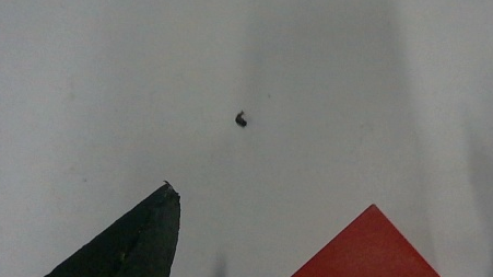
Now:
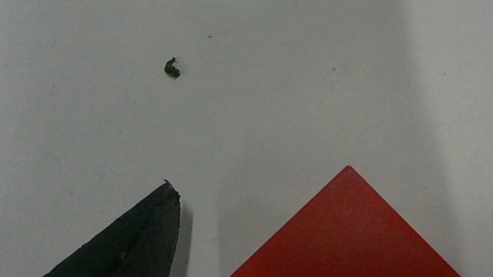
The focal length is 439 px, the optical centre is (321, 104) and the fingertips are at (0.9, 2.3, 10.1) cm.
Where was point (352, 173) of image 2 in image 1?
[375, 209]
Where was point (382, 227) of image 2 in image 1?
[394, 248]
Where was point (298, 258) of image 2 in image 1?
[338, 268]
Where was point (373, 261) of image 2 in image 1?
[388, 271]
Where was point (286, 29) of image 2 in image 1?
[326, 95]
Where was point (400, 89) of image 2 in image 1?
[410, 144]
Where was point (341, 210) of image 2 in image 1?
[367, 236]
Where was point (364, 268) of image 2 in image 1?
[381, 273]
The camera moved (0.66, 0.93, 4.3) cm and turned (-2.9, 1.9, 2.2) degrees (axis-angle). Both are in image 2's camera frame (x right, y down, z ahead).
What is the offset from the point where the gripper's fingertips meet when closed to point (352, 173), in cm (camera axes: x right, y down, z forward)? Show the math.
Same point in image 1: (375, 209)
Lens distortion: small, but the parallax is too slight for a reliable depth
Depth by eye ≈ 10.5 cm
Right of the camera = (x - centre x) * depth / focal length = (352 - 321) * 10.5 / 439 = 0.7 cm
Down from the camera = (y - centre y) * depth / focal length = (173 - 104) * 10.5 / 439 = 1.7 cm
Offset = (right, down, depth) - fingertips = (0.7, 1.7, 10.5) - (0.9, 2.3, 10.1) = (-0.2, -0.6, 0.4) cm
Between the fingers? maybe
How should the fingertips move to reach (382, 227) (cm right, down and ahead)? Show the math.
Same point in image 1: (394, 248)
Lens distortion: small, but the parallax is too slight for a reliable depth
Depth by eye ≈ 8.8 cm
Right of the camera = (x - centre x) * depth / focal length = (382 - 321) * 8.8 / 439 = 1.2 cm
Down from the camera = (y - centre y) * depth / focal length = (227 - 104) * 8.8 / 439 = 2.5 cm
Offset = (right, down, depth) - fingertips = (1.2, 2.5, 8.8) - (0.9, 2.3, 10.1) = (0.3, 0.2, -1.3) cm
Between the fingers? yes
